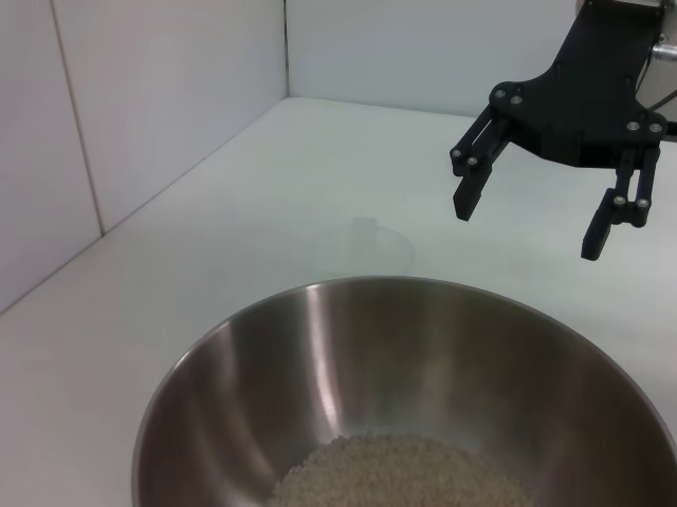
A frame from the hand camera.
the rice located at (402, 476) camera distance: 0.354 m
the bowl located at (318, 360) camera distance: 0.368 m
the spot at (568, 427) camera distance: 0.328 m
the spot at (318, 442) camera distance: 0.368 m
the spot at (449, 462) camera distance: 0.361 m
